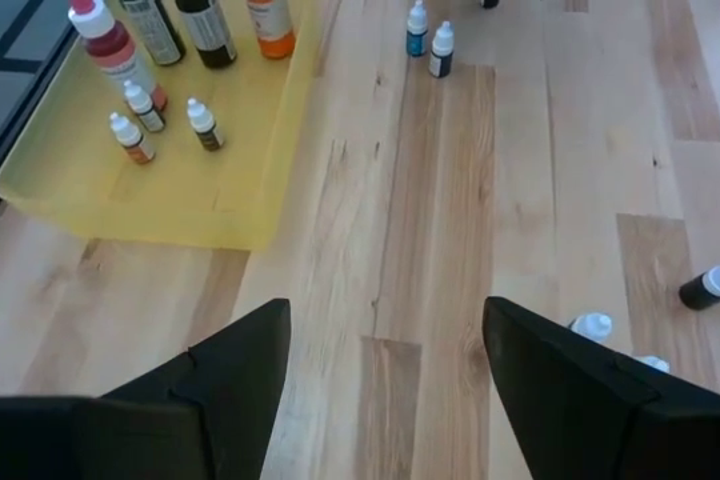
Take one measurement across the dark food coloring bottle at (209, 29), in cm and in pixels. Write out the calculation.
Real span ~ 3.2 cm
Edge pixels: (192, 37), (225, 24)
Span in the image = sqrt((225 - 192)**2 + (37 - 24)**2) = 35 px
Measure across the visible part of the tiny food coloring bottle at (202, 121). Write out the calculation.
Real span ~ 4.5 cm
Edge pixels: (191, 98), (216, 149)
Span in the image = sqrt((216 - 191)**2 + (149 - 98)**2) = 57 px
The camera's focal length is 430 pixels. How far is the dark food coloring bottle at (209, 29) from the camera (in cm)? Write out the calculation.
Depth = focal length * real span / span in the image = 430 * 3.2 / 35 = 39.3 cm
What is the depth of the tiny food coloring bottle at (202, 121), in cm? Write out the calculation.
Depth = focal length * real span / span in the image = 430 * 4.5 / 57 = 33.9 cm
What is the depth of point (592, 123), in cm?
35.1
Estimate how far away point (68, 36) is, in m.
0.43
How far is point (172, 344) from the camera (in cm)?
29.2
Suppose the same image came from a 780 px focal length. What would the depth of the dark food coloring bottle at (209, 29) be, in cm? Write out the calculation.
Depth = focal length * real span / span in the image = 780 * 3.2 / 35 = 71.3 cm
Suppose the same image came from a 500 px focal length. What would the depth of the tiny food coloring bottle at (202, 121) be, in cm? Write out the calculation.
Depth = focal length * real span / span in the image = 500 * 4.5 / 57 = 39.5 cm
